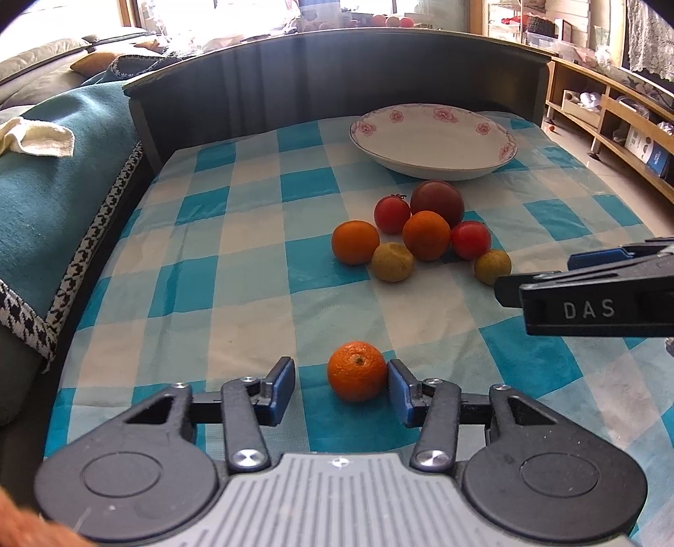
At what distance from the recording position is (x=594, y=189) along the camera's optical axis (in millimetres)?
266

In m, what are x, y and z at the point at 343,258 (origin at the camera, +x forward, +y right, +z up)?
(0.218, 0.003, 0.023)

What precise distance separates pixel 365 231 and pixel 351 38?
0.287m

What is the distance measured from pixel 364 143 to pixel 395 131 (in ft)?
0.204

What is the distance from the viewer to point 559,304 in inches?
3.74

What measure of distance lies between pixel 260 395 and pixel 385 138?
32.7 cm

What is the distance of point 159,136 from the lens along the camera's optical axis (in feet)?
1.184

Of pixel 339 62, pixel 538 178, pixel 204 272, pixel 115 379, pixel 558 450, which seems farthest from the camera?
pixel 339 62

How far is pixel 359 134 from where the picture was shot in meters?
0.316

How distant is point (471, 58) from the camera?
0.325 m

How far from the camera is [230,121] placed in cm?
36.9

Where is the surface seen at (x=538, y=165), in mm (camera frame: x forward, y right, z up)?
(302, 242, 154)

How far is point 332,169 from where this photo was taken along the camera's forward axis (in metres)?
0.318

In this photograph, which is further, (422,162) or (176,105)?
(176,105)

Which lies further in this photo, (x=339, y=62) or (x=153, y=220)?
(x=339, y=62)

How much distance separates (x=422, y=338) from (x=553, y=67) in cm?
175.4

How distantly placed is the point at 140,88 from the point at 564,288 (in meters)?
0.478

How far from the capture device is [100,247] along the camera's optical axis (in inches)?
10.46

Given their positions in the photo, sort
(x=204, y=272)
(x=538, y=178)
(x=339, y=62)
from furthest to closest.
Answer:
(x=339, y=62) > (x=538, y=178) > (x=204, y=272)

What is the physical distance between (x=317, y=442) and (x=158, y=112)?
0.446 m

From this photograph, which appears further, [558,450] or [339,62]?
[339,62]

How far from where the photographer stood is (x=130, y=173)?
1.084 ft

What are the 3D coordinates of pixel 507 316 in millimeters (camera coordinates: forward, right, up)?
(184, 110, -16)
